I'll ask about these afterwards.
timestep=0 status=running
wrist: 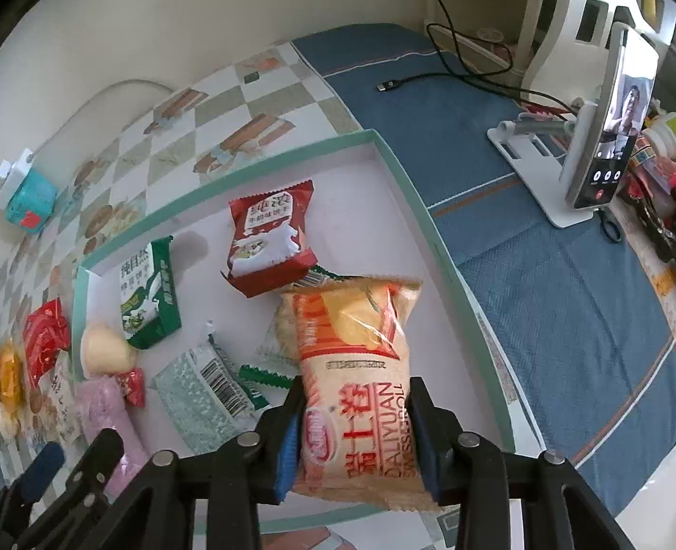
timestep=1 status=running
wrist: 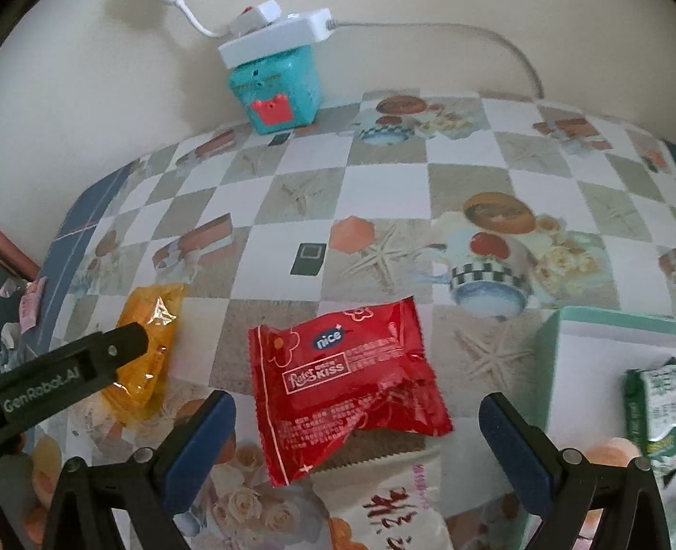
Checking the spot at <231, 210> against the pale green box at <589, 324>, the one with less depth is the pale green box at <589, 324>.
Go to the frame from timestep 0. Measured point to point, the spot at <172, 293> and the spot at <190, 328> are 3.1 cm apart.
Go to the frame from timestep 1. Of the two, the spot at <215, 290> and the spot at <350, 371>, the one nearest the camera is the spot at <350, 371>.
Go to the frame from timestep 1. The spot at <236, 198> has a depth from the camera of 24.9 cm.
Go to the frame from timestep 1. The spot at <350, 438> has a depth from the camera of 13.0 cm.
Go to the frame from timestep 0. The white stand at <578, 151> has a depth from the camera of 13.7 cm.
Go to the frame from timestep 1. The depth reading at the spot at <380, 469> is 10.5 cm.
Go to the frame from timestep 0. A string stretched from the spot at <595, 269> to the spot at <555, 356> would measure 8.7 cm.
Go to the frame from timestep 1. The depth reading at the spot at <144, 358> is 14.7 cm.
